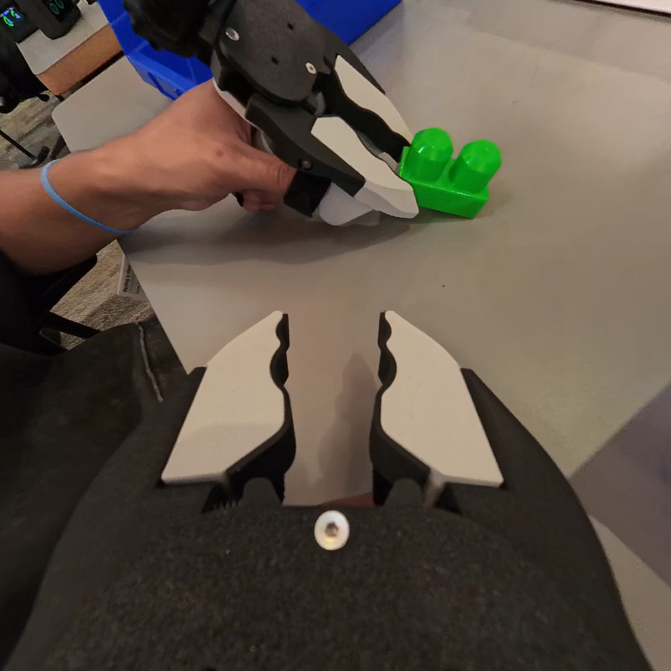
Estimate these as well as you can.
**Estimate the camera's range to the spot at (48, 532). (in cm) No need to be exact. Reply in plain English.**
Relative to the camera, the spot at (48, 532) sits at a depth of 19 cm.

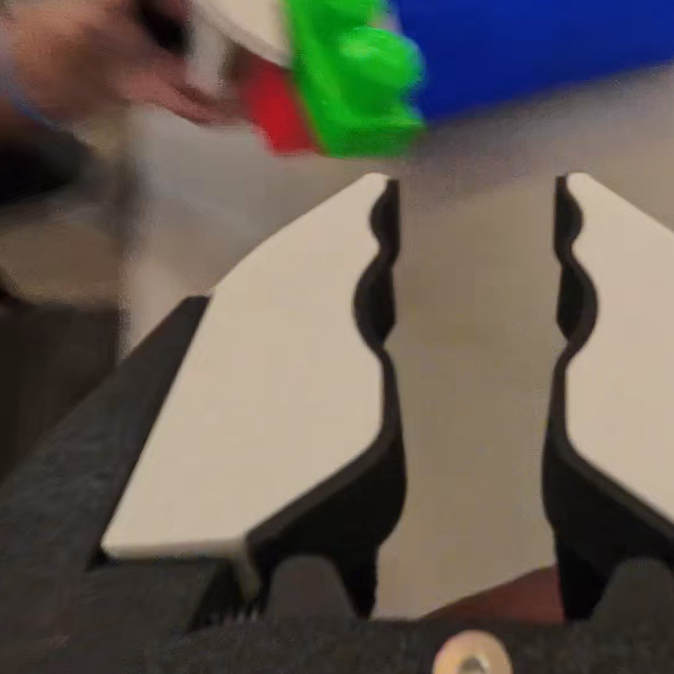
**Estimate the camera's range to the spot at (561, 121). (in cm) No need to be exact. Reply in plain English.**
Relative to the camera, the spot at (561, 121) sits at a depth of 44 cm.

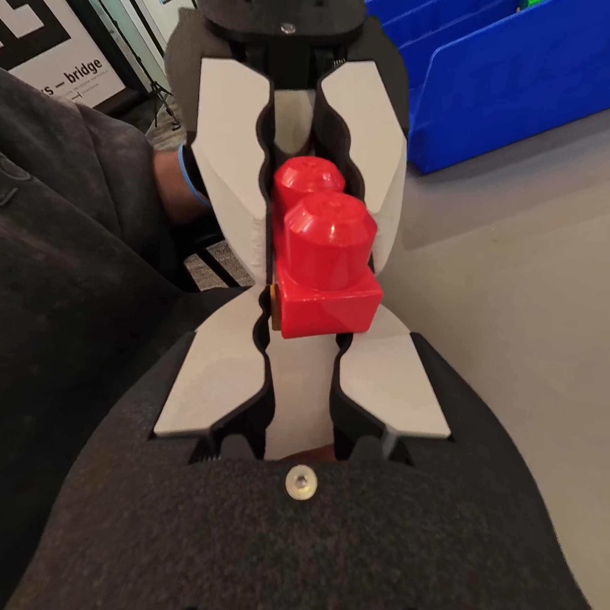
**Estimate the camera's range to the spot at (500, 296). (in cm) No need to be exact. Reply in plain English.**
Relative to the camera, the spot at (500, 296) sits at a depth of 18 cm.

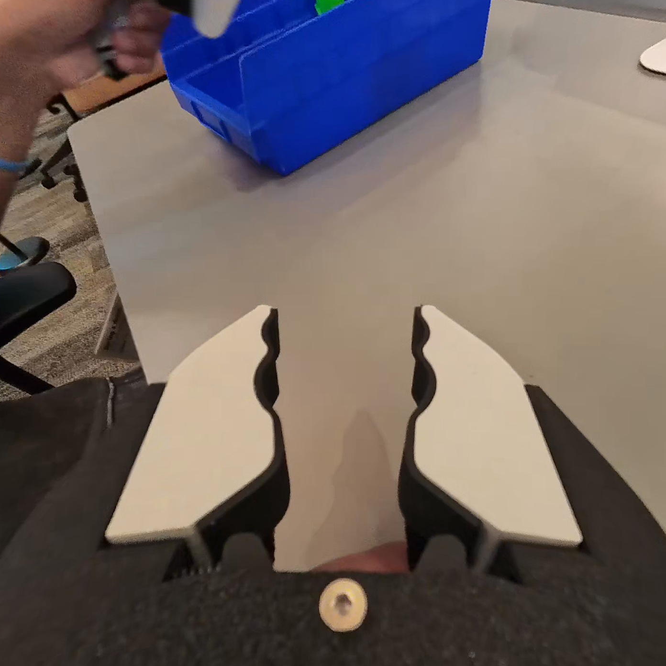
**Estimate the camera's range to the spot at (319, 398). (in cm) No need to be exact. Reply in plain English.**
Relative to the camera, the spot at (319, 398) sits at a depth of 22 cm.

